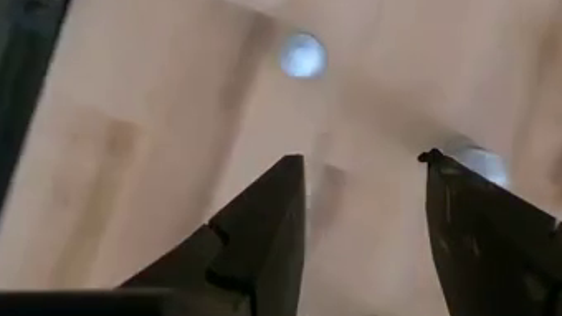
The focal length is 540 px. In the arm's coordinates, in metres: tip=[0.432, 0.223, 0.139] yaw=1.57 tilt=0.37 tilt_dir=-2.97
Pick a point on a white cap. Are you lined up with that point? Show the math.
White cap: at (301, 58)
Spot straight below the gripper: (362, 126)
Error right in the picture ≈ -0.025 m
Error up in the picture ≈ 0.029 m
Picture right, in the arm's axes = (cos(yaw), sin(yaw)) = (cos(1.57), sin(1.57)) = (0.001, 1.000)
Picture up, in the arm's axes = (-sin(yaw), cos(yaw)) = (-1.000, 0.001)
Move = error right * picture right + error up * picture up = -0.025 * (0.001, 1.000) + 0.029 * (-1.000, 0.001) = (-0.029, -0.025) m
Target = tip + move = (0.432, 0.223) + (-0.029, -0.025) = (0.403, 0.198) m
Length of the move = sqrt((-0.029)^2 + (-0.025)^2) = 0.038 m
Lined up (within 0.02 m)? 0.038 >= 0.02, so no
